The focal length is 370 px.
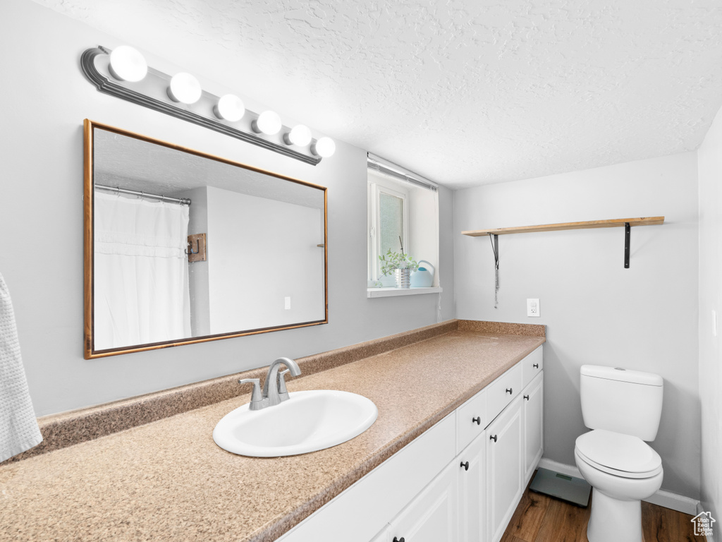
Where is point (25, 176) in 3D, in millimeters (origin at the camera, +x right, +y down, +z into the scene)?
(-823, -231, 903)

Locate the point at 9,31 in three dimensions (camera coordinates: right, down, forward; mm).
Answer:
(-837, -570, 879)

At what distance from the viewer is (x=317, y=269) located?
169 centimetres

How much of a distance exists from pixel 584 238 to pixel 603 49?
148 cm

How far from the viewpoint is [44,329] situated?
931 mm

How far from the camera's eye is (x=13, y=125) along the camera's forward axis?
885 millimetres

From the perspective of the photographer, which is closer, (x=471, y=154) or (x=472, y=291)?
(x=471, y=154)

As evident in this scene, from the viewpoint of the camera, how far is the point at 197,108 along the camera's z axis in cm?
125

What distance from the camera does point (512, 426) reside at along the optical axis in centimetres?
190

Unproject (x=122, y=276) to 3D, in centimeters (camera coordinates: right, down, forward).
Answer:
(-69, 2, 106)

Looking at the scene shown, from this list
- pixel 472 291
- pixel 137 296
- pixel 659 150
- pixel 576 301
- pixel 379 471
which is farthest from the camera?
pixel 472 291

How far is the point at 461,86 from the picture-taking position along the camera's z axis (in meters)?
1.33

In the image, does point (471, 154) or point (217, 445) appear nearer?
point (217, 445)

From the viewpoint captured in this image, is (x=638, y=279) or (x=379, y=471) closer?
(x=379, y=471)

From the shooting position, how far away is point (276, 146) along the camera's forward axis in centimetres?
149

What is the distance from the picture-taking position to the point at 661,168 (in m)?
2.11

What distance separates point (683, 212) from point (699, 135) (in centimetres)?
46

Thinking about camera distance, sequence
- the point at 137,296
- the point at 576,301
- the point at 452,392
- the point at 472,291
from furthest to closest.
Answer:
1. the point at 472,291
2. the point at 576,301
3. the point at 452,392
4. the point at 137,296

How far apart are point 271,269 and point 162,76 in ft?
2.43

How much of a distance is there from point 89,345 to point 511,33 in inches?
57.1

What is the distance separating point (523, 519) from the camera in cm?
199

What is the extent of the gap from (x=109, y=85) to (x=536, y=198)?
7.94 feet

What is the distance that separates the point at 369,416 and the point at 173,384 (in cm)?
64
